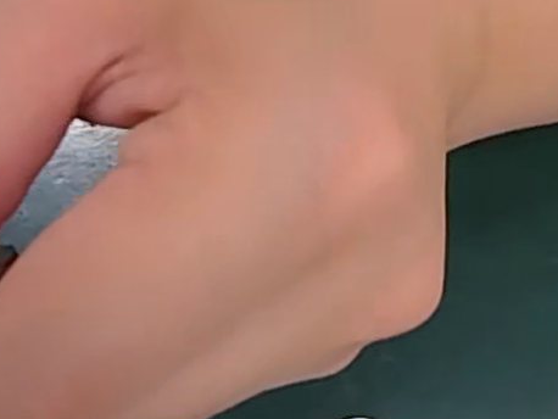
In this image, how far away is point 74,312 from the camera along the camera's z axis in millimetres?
83

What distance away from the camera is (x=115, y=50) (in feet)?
0.361

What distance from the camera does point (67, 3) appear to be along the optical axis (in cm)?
10.9

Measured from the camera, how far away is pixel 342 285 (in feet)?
0.322
